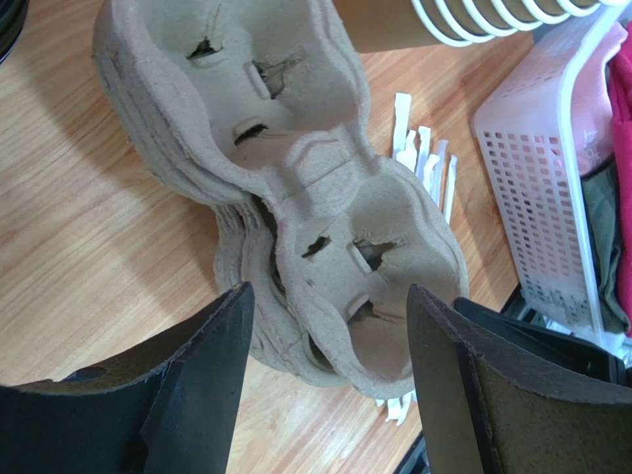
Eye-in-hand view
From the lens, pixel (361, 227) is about 240 millimetres away.
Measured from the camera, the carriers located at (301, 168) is 185 millimetres away.
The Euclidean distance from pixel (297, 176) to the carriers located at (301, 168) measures 4 millimetres.
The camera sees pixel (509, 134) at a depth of 372 millimetres.
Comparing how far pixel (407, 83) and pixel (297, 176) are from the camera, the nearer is pixel (297, 176).
